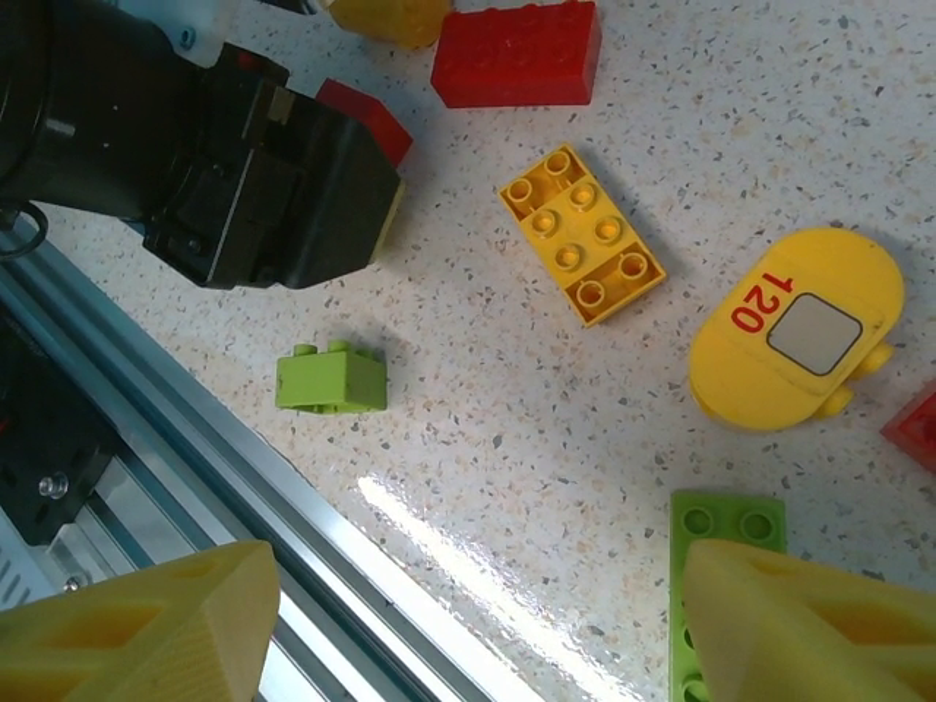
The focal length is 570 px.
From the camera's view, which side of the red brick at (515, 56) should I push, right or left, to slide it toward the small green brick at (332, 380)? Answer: right
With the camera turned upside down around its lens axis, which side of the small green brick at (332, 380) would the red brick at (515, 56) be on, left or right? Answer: left
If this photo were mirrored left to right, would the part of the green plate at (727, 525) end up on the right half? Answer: no
